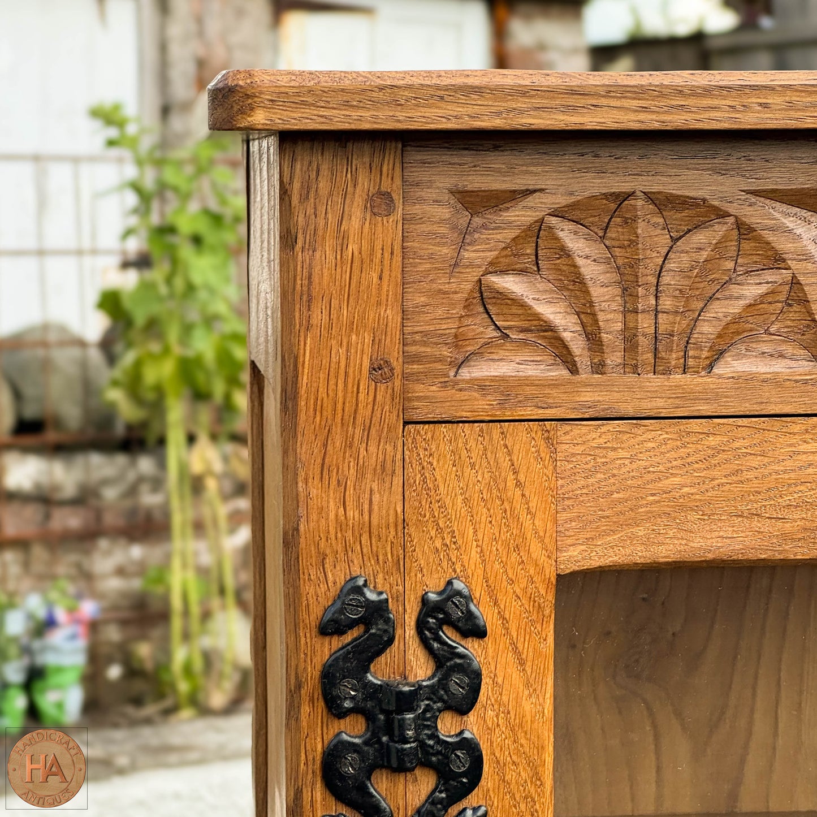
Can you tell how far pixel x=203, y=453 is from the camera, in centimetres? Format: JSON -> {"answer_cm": 421}
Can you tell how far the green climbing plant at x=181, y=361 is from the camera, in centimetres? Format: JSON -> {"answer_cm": 409}
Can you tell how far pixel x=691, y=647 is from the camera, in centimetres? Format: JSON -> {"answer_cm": 209}
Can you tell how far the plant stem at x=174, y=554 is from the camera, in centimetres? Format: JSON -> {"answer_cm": 420}
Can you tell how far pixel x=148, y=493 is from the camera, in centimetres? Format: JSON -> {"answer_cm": 444}
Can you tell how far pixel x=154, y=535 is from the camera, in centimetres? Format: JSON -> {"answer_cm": 444}
